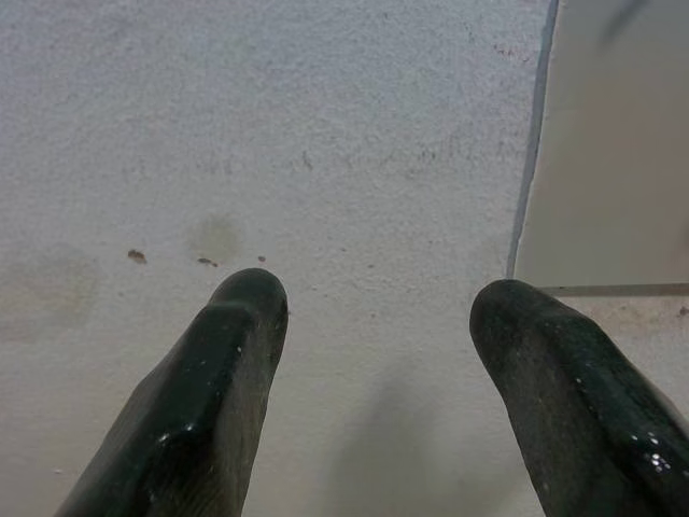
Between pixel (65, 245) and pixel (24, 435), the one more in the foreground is pixel (65, 245).
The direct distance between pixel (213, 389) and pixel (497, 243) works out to 17.6cm.
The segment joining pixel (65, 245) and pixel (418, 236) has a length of 17.2cm.
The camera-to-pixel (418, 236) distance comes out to 20.9cm.
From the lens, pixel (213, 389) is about 6.1cm away.
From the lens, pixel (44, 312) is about 23.3cm away.
